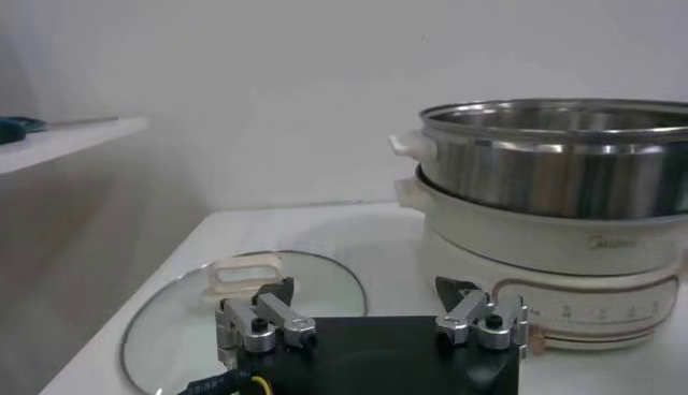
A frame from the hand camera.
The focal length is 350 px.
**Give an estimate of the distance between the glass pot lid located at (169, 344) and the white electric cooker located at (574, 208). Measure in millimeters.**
424

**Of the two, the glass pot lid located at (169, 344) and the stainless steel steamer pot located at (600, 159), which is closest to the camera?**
stainless steel steamer pot

